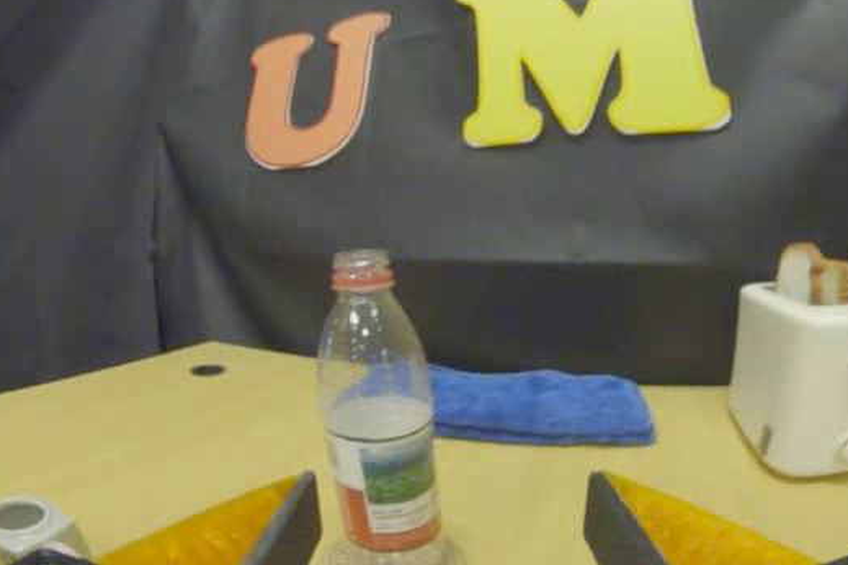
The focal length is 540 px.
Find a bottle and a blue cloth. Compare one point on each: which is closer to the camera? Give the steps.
Bottle: at (370, 356), depth: about 24.7 cm
Blue cloth: at (538, 405), depth: about 54.0 cm
Comparison: 24.7 < 54.0
Answer: bottle
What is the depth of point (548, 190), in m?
0.68
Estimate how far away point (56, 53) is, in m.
0.88
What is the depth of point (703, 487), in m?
0.37
